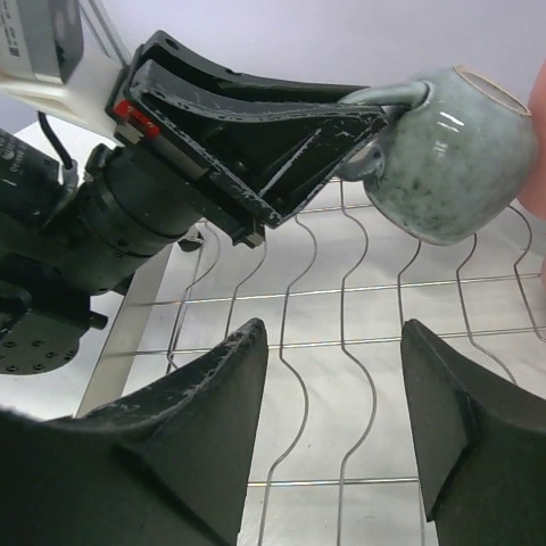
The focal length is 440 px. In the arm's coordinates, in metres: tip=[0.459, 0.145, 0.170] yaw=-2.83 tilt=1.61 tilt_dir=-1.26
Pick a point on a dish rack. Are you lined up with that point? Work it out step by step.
Dish rack: pixel (334, 281)
Where the gripper would land if lowered vertically: (379, 476)
Gap right in the image ≈ -0.027 m
Gap up in the image ≈ 0.154 m
Image right, in the arm's axes = (cos(yaw), sin(yaw)) = (cos(-2.83), sin(-2.83)) = (-0.952, -0.307)
Image up, in the arm's axes = (-sin(yaw), cos(yaw)) = (0.307, -0.952)
Move = gap right × image right + gap up × image up = -0.027 × (-0.952, -0.307) + 0.154 × (0.307, -0.952) = (0.073, -0.138) m
Goal = tip + move = (0.459, 0.145) + (0.073, -0.138) = (0.532, 0.007) m
Length of the move = √(0.073² + (-0.138)²) = 0.156 m
Lined up (within 0.02 m)? 0.156 ≥ 0.02, so no
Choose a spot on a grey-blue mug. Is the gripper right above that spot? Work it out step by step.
Grey-blue mug: pixel (454, 158)
Where the gripper would land if lowered vertically: (379, 476)
Gap right in the image ≈ 0.060 m
Gap up in the image ≈ 0.118 m
Image right, in the arm's axes = (cos(yaw), sin(yaw)) = (cos(-2.83), sin(-2.83)) = (-0.952, -0.307)
Image up, in the arm's axes = (-sin(yaw), cos(yaw)) = (0.307, -0.952)
Move = gap right × image right + gap up × image up = 0.060 × (-0.952, -0.307) + 0.118 × (0.307, -0.952) = (-0.021, -0.131) m
Goal = tip + move = (0.459, 0.145) + (-0.021, -0.131) = (0.438, 0.014) m
Length of the move = √((-0.021)² + (-0.131)²) = 0.133 m
Lined up (within 0.02 m)? 0.133 ≥ 0.02, so no
